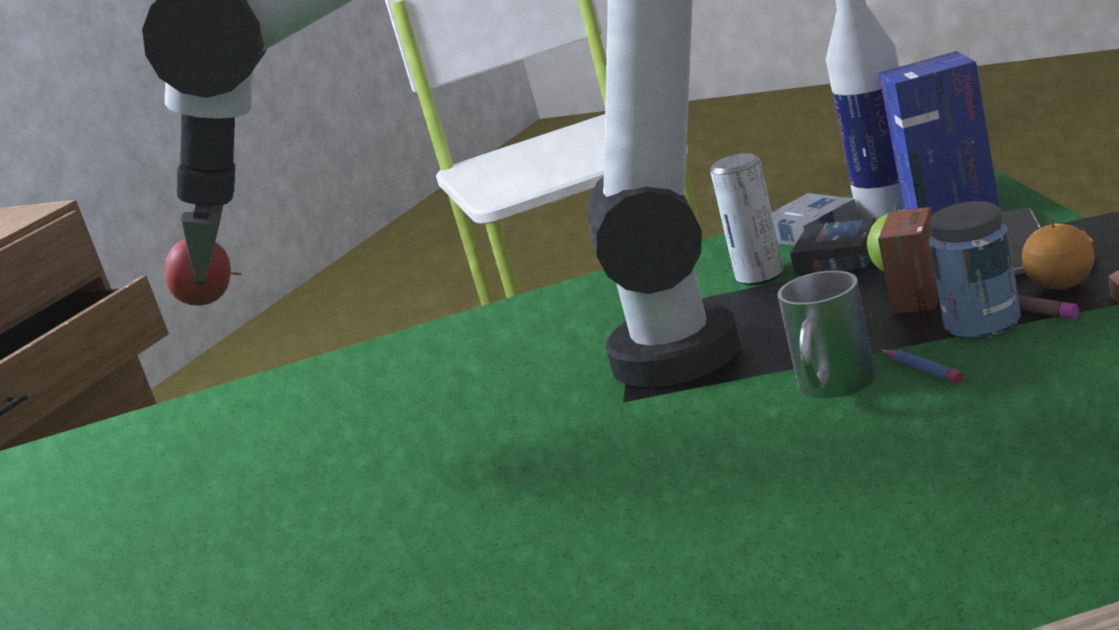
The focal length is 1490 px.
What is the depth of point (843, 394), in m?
1.302
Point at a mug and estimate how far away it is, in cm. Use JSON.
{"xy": [827, 334], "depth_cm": 128.2}
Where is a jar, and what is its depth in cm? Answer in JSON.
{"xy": [973, 270], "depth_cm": 130.3}
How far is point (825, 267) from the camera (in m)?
1.572
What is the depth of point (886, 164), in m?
1.645
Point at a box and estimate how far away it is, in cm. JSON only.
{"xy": [810, 214], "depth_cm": 167.2}
